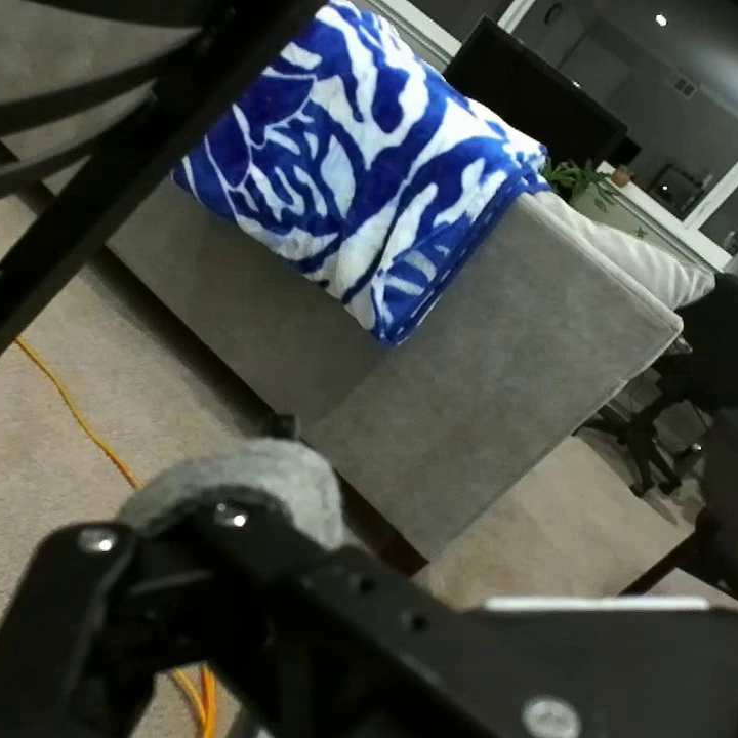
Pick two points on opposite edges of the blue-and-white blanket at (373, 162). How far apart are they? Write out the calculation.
Physical span ≈ 39.8 cm
Edge pixels: (292, 264), (441, 78)
Apparent span = √((441 - 292)² + (264 - 78)²) = 238 px
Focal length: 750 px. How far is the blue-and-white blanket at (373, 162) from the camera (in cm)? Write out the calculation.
Depth = focal length · physical span / apparent span = 750 · 39.8 / 238 = 125.4 cm
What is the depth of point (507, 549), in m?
2.037
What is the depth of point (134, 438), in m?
1.425
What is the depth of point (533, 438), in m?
1.305
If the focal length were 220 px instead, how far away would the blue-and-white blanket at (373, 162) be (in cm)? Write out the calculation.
Depth = focal length · physical span / apparent span = 220 · 39.8 / 238 = 36.8 cm
